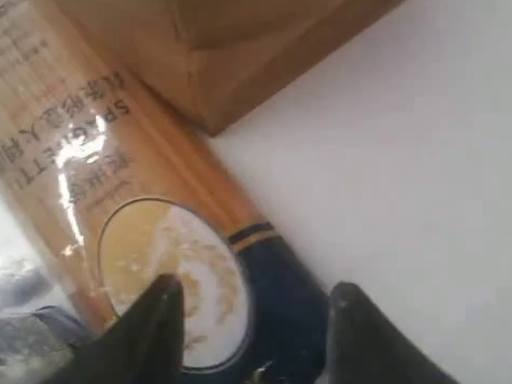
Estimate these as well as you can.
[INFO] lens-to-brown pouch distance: 7.0in.
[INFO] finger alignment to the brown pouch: Left: 0.5in, up: 2.3in.
